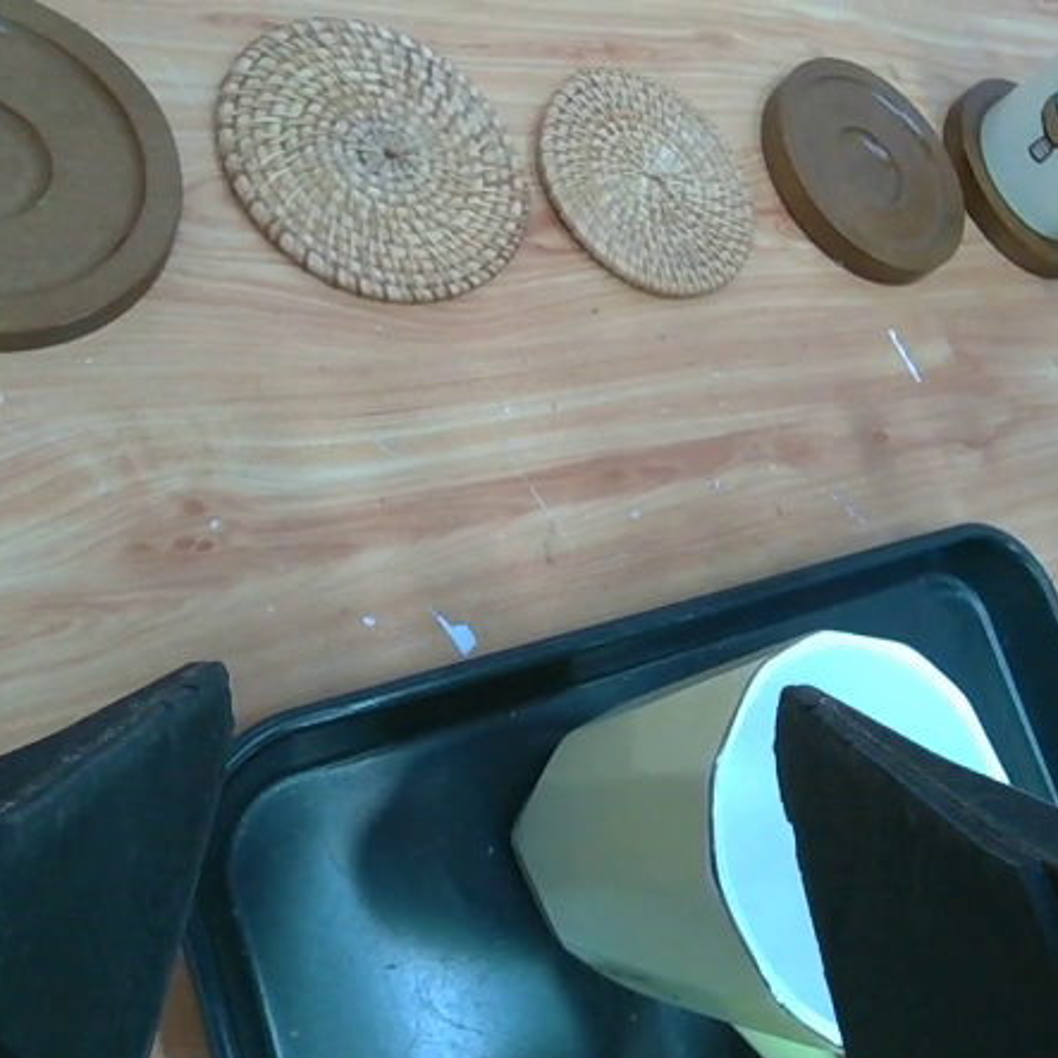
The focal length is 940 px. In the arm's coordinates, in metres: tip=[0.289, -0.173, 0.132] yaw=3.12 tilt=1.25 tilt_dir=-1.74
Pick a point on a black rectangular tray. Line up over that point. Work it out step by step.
Black rectangular tray: at (390, 992)
Going straight down, the gripper lands at: (324, 785)
Offset right in the picture ~ 0.022 m
Offset up in the picture ~ -0.052 m
Picture right, in the arm's axes = (cos(yaw), sin(yaw)) = (cos(3.12), sin(3.12)) = (-1.000, 0.022)
Picture up, in the arm's axes = (-sin(yaw), cos(yaw)) = (-0.022, -1.000)
Move = offset right * picture right + offset up * picture up = 0.022 * (-1.000, 0.022) + (-0.052) * (-0.022, -1.000) = (-0.021, 0.052) m
Target = tip + move = (0.289, -0.173) + (-0.021, 0.052) = (0.268, -0.121) m
Length of the move = sqrt((-0.021)**2 + 0.052**2) = 0.056 m
Lined up to begin with (within 0.02 m)? 0.056 >= 0.02, so no
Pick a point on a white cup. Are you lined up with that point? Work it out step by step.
White cup: at (657, 849)
Going straight down, the gripper lands at: (324, 785)
Offset right in the picture ~ 0.047 m
Offset up in the picture ~ -0.019 m
Picture right, in the arm's axes = (cos(yaw), sin(yaw)) = (cos(3.12), sin(3.12)) = (-1.000, 0.022)
Picture up, in the arm's axes = (-sin(yaw), cos(yaw)) = (-0.022, -1.000)
Move = offset right * picture right + offset up * picture up = 0.047 * (-1.000, 0.022) + (-0.019) * (-0.022, -1.000) = (-0.047, 0.020) m
Target = tip + move = (0.289, -0.173) + (-0.047, 0.020) = (0.242, -0.153) m
Length of the move = sqrt((-0.047)**2 + 0.020**2) = 0.051 m
Lined up (within 0.02 m)? 0.051 >= 0.02, so no
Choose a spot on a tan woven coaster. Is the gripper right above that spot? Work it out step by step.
Tan woven coaster: at (364, 154)
Going straight down, the gripper lands at: (324, 785)
Offset right in the picture ~ -0.008 m, after correcting for the viewing angle (in raw pixels, the point is right of the landing spot)
Offset up in the picture ~ 0.203 m
Picture right, in the arm's axes = (cos(yaw), sin(yaw)) = (cos(3.12), sin(3.12)) = (-1.000, 0.022)
Picture up, in the arm's axes = (-sin(yaw), cos(yaw)) = (-0.022, -1.000)
Move = offset right * picture right + offset up * picture up = -0.008 * (-1.000, 0.022) + 0.203 * (-0.022, -1.000) = (0.004, -0.203) m
Target = tip + move = (0.289, -0.173) + (0.004, -0.203) = (0.293, -0.376) m
Length of the move = sqrt(0.004**2 + (-0.203)**2) = 0.203 m
Lined up (within 0.02 m)? 0.203 >= 0.02, so no
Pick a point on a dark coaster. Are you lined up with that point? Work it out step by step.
Dark coaster: at (863, 177)
Going straight down, the gripper lands at: (324, 785)
Offset right in the picture ~ 0.213 m
Offset up in the picture ~ 0.281 m
Picture right, in the arm's axes = (cos(yaw), sin(yaw)) = (cos(3.12), sin(3.12)) = (-1.000, 0.022)
Picture up, in the arm's axes = (-sin(yaw), cos(yaw)) = (-0.022, -1.000)
Move = offset right * picture right + offset up * picture up = 0.213 * (-1.000, 0.022) + 0.281 * (-0.022, -1.000) = (-0.219, -0.276) m
Target = tip + move = (0.289, -0.173) + (-0.219, -0.276) = (0.070, -0.449) m
Length of the move = sqrt((-0.219)**2 + (-0.276)**2) = 0.352 m
Lined up (within 0.02 m)? 0.352 >= 0.02, so no
